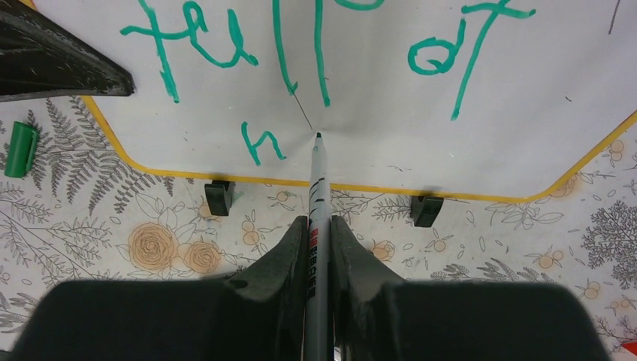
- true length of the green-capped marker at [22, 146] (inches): 1.6
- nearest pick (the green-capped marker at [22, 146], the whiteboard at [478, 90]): whiteboard
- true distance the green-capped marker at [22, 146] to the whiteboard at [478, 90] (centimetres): 31.7
